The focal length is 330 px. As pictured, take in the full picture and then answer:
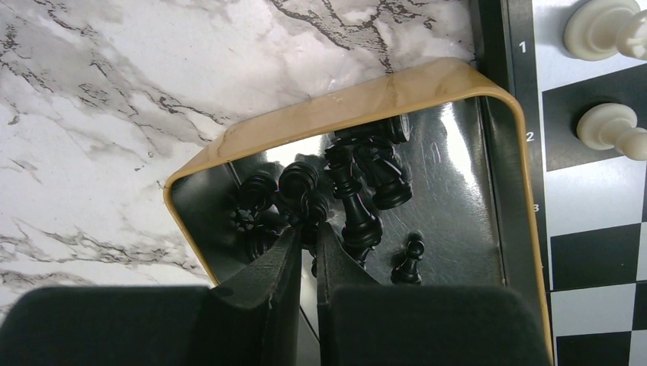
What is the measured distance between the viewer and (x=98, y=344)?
1.20 inches

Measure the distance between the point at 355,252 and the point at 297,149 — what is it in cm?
5.5

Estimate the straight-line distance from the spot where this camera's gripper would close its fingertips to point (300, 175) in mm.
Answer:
24

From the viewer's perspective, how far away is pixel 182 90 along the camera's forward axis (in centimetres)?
14.7

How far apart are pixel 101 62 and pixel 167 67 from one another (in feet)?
0.10

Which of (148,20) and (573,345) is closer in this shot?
(148,20)

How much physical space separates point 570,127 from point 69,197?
24.9cm

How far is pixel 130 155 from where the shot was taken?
0.554 ft

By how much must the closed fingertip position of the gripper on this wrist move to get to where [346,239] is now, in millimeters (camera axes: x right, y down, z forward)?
(16, 5, 0)

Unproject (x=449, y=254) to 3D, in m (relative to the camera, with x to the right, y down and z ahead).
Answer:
(0.062, 0.034, 0.166)

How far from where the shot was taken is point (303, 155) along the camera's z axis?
15.0 centimetres

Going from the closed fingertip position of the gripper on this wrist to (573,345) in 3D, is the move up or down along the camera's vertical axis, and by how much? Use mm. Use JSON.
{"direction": "down", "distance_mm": 62}

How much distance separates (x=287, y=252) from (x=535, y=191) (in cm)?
9.9

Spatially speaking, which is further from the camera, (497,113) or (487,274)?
(487,274)

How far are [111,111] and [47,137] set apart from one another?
4.5 centimetres

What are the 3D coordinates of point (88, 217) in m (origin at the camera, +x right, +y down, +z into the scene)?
(-0.142, 0.019, 0.195)

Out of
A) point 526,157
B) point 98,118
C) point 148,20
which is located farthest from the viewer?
point 98,118

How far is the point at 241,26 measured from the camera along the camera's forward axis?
131mm

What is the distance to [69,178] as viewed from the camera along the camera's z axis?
18.3cm

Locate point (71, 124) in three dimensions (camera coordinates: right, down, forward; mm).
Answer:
(-129, -31, 165)

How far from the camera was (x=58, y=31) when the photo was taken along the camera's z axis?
0.14 meters

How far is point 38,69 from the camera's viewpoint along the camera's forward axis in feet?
0.50

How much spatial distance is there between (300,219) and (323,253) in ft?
0.16

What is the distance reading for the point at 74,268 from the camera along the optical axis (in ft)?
0.72

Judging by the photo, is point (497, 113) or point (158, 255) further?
point (158, 255)

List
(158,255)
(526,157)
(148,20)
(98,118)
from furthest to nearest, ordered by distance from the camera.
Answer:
(158,255) > (98,118) > (148,20) > (526,157)

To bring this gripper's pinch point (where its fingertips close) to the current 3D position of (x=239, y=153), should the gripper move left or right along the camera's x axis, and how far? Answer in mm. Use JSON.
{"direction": "left", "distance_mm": 20}
